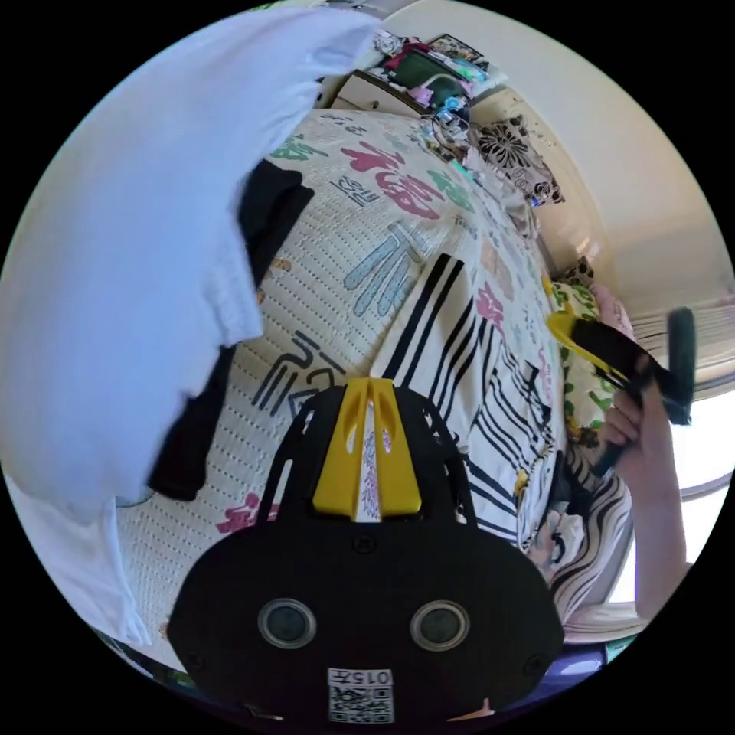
Question: Relative to the camera, is the spot at pixel x=393, y=406 nearer than the spot at pixel x=520, y=544?
Answer: Yes.

Question: Could you estimate how far the spot at pixel x=374, y=354 is from the camera?
Answer: Around 225 mm.

Question: Okay, the spot at pixel x=325, y=285 versus the spot at pixel x=423, y=336: which one's closer to the camera?
Answer: the spot at pixel x=325, y=285

Question: Checking: how far is the spot at pixel x=423, y=336 from the spot at pixel x=393, y=406?
Answer: About 186 mm.

Question: Guess how far the spot at pixel x=348, y=223 is from the lens.
Answer: Looks like 229 mm.

